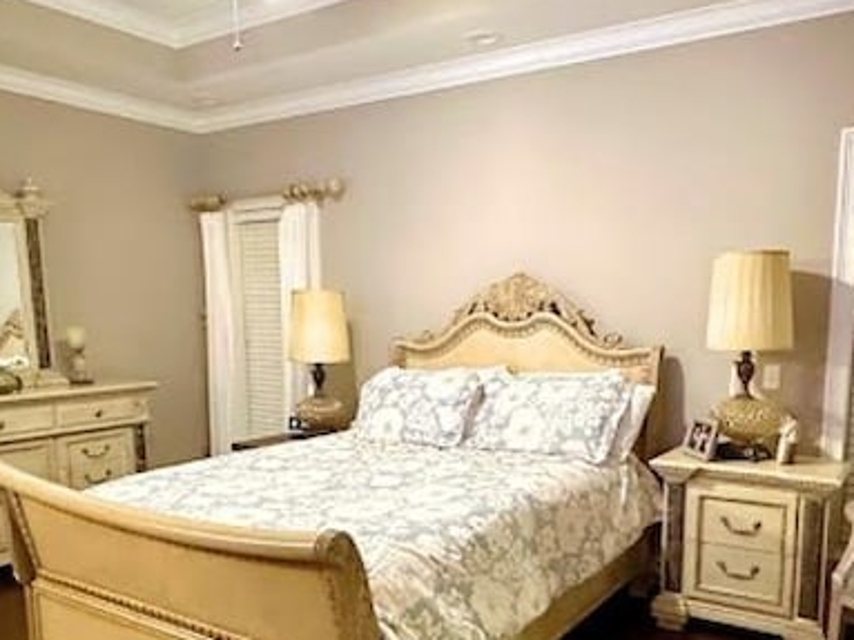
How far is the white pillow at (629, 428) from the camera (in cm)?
334.6
